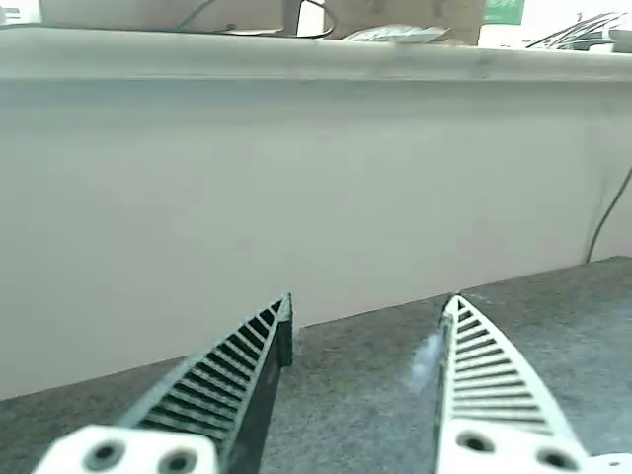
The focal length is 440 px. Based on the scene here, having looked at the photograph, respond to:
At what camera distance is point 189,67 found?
1.053 ft

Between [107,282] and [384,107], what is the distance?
0.940 ft

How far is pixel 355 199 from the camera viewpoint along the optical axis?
1.425ft

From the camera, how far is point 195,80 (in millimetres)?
338

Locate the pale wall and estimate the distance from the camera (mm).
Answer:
(297, 178), 403 mm

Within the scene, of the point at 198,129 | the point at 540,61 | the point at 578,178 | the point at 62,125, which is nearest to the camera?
the point at 62,125

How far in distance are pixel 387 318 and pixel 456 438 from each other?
0.399 m

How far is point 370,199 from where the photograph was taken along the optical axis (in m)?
0.441

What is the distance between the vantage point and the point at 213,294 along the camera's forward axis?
40.4cm

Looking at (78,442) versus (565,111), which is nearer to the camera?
(78,442)

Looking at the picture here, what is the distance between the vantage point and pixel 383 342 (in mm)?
425

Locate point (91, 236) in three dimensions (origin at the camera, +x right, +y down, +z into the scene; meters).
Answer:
(-0.175, -0.001, 0.349)

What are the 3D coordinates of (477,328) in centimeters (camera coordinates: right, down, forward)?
(3.8, 2.2, 10.6)

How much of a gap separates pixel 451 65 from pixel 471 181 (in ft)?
0.434

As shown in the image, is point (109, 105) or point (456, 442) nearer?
point (456, 442)

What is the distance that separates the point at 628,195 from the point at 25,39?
27.28 inches

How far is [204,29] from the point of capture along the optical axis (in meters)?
0.330

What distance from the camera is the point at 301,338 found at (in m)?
0.433
